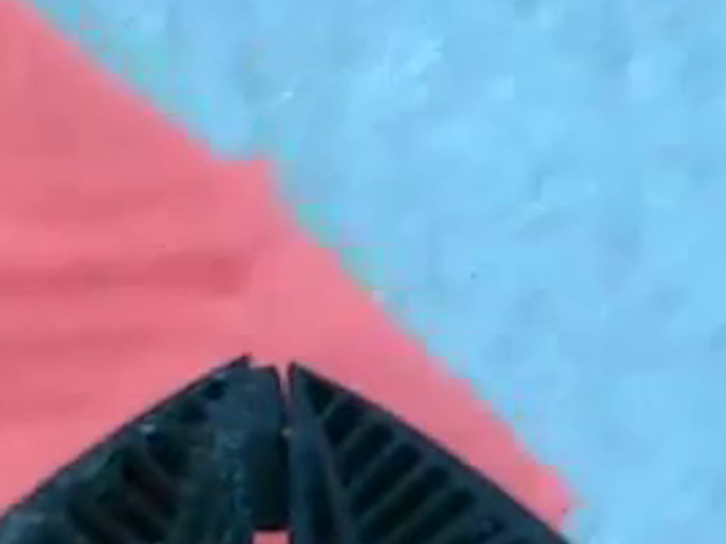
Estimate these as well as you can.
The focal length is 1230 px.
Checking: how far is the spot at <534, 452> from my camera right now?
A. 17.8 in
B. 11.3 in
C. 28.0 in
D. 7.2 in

B

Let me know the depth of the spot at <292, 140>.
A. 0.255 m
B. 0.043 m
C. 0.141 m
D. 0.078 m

A

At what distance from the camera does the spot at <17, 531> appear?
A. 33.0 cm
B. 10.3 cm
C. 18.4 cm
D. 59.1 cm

B

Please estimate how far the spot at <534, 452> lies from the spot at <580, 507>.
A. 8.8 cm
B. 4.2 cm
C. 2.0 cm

C

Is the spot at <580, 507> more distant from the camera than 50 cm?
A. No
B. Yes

A

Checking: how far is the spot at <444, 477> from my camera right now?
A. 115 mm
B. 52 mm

A

